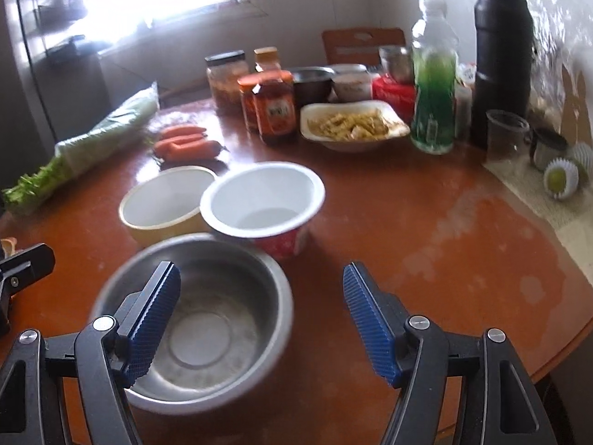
Direction check: does moving the white bowl at (321, 109) to the steel bowl at (227, 333) mean going left or right in the image?
Left
Okay, so there's the steel bowl at (227, 333). Is the white bowl at (321, 109) closer to the camera than that, or farther?
Farther
Camera-relative depth: does the steel bowl at (227, 333) move closer or farther to get to the sauce bottle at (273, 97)?
Farther
